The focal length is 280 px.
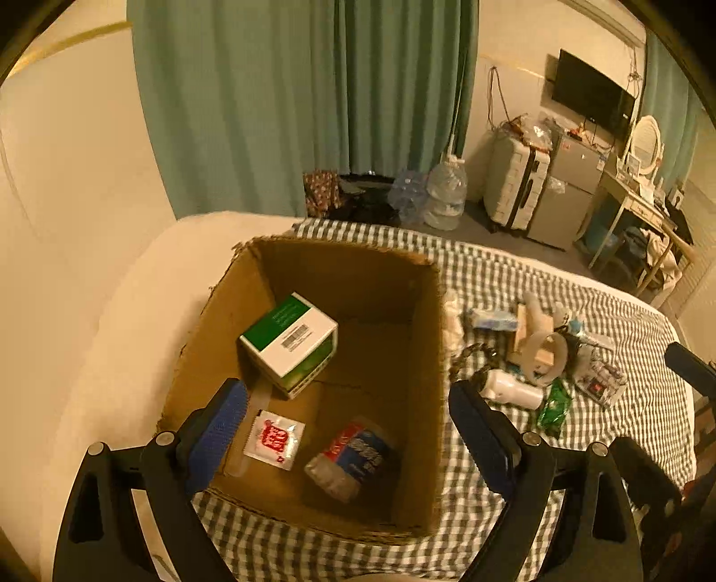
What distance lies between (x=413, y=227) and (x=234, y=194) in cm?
104.2

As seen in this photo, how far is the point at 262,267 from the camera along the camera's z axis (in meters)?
0.326

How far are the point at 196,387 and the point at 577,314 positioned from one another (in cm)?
61.0

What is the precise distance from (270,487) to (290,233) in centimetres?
41.2

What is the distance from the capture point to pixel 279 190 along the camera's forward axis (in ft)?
3.572

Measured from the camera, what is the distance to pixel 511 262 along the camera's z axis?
45.7 centimetres

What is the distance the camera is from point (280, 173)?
3.507ft

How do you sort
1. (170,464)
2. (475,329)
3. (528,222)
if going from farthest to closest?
(528,222) → (475,329) → (170,464)

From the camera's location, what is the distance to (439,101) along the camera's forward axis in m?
1.373

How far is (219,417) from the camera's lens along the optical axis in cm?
8.5

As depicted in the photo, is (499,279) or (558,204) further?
(558,204)

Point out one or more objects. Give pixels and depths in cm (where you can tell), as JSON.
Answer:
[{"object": "white headboard", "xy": [90, 314]}, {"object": "crumpled plastic bottle", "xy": [349, 461], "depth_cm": 24.8}, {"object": "white bottle", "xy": [515, 387], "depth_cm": 30.1}, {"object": "small fridge", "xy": [568, 193], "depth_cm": 114.5}, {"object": "green packet", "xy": [555, 405], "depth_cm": 28.3}, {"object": "desk", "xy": [640, 206]}]

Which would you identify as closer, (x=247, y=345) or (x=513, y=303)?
(x=247, y=345)

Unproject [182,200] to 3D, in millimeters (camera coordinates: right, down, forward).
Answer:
(-466, -300, 639)

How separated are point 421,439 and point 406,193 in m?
1.484

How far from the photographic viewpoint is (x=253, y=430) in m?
0.296

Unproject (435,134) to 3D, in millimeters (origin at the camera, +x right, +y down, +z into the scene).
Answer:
(615, -1183, 1564)

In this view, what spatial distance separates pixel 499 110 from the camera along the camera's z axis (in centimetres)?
122.9
